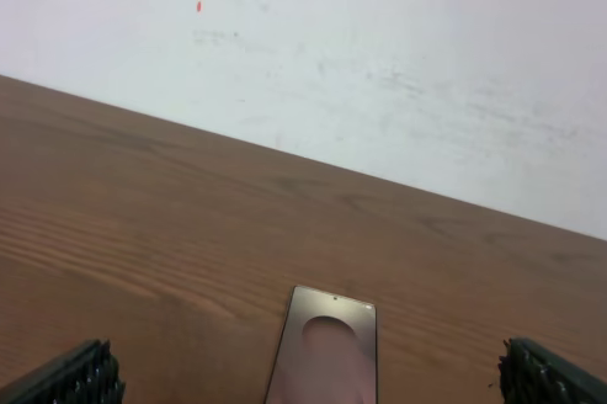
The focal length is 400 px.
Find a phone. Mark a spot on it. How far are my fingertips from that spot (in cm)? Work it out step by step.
Where the fingertips would meet: at (303, 364), depth ≈ 9.5 cm
Phone: at (321, 394), depth ≈ 27.1 cm
Forward = object depth - fingertip depth = 27.1 - 9.5 = 17.6 cm
Right of the fingertips ≈ 1.1 cm
Down from the fingertips ≈ 8.3 cm
Straight-line distance = √(forward² + right² + down²) = √(17.6² + 1.1² + 8.3²) = 19.5 cm
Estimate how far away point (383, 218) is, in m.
0.52
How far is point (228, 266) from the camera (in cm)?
36.7
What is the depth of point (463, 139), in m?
0.59
